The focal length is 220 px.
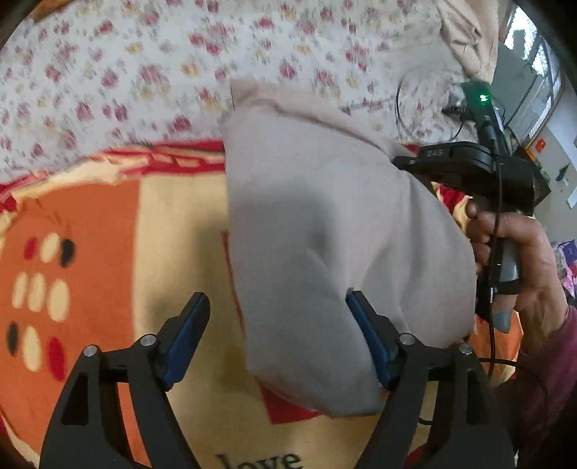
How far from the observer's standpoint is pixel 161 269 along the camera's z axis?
16.0 centimetres

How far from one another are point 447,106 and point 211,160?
0.61m

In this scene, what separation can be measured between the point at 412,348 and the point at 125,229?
0.23m

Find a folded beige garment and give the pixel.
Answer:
(325,245)

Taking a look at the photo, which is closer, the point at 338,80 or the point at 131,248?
the point at 131,248

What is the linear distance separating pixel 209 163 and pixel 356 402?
273 millimetres

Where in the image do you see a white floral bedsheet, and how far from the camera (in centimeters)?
(144, 72), 19.4 centimeters

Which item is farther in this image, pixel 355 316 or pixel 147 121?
pixel 147 121

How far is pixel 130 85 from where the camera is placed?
19.3cm

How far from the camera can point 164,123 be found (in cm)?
24.1

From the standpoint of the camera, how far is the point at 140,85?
20.0 cm

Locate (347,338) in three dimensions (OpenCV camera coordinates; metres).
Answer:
(0.030, 0.044, 0.086)

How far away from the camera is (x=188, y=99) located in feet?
0.77

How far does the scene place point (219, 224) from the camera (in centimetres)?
19.8

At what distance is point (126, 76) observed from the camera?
0.605 feet

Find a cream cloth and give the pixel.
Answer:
[469, 36]

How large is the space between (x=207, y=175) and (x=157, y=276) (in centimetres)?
12.9

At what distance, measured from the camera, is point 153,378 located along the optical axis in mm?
51

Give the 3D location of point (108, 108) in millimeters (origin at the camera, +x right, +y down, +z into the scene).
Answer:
(-226, -171, 194)

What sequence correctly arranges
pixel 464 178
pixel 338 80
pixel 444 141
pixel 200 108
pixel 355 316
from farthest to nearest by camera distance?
pixel 444 141, pixel 338 80, pixel 200 108, pixel 464 178, pixel 355 316
